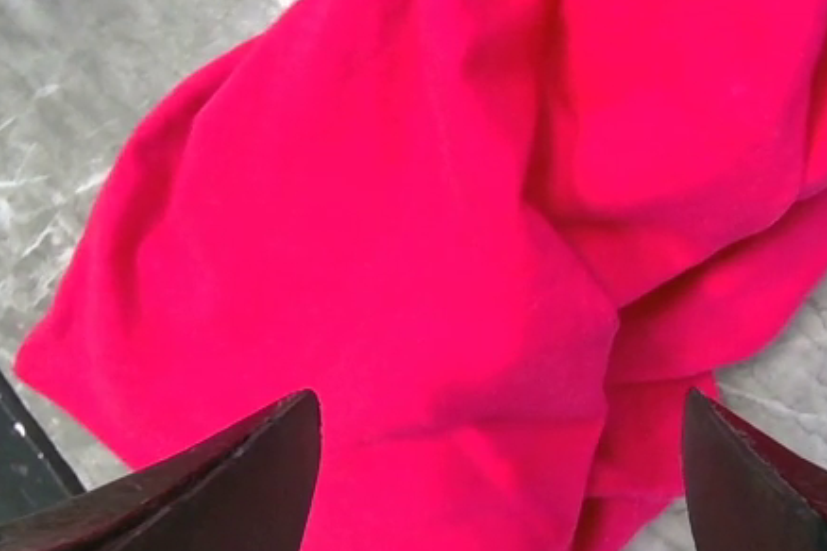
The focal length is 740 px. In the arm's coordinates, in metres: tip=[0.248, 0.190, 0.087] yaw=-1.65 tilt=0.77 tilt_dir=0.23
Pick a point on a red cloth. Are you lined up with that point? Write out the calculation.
Red cloth: at (535, 170)
Spot straight below the gripper: (520, 391)
Error right in the image: about 0.004 m
Error up in the image: about 0.048 m
Image right, in the arm's axes = (cos(yaw), sin(yaw)) = (cos(-1.65), sin(-1.65)) = (-0.079, -0.997)
Image up, in the arm's axes = (-sin(yaw), cos(yaw)) = (0.997, -0.079)
Move = error right * image right + error up * image up = 0.004 * (-0.079, -0.997) + 0.048 * (0.997, -0.079) = (0.048, -0.008) m
New position = tip + move = (0.248, 0.190) + (0.048, -0.008) = (0.296, 0.182) m
Length of the move = sqrt(0.048^2 + (-0.008)^2) = 0.049 m
Lined up (within 0.02 m)? 0.049 >= 0.02, so no
